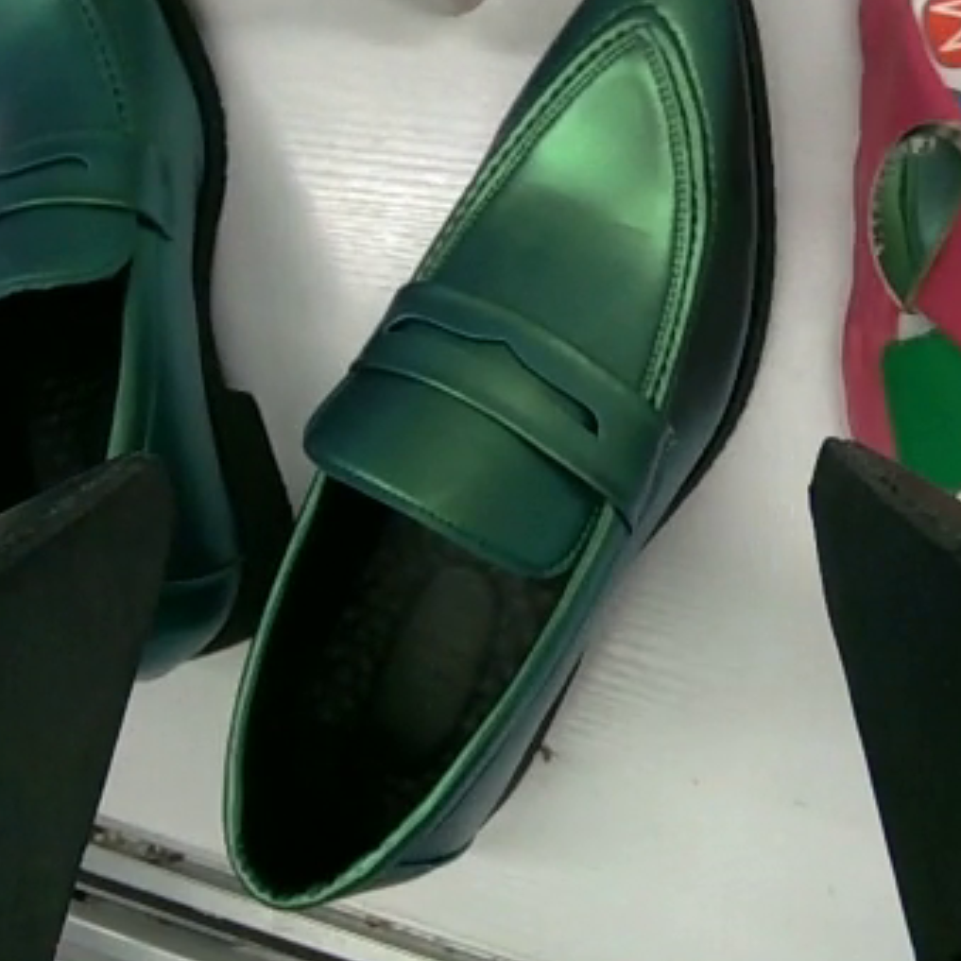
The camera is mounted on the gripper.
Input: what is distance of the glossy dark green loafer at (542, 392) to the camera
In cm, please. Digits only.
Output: 30.0
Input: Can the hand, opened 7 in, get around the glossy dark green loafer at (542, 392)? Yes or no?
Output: yes
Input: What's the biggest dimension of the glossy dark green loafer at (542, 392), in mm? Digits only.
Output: 269
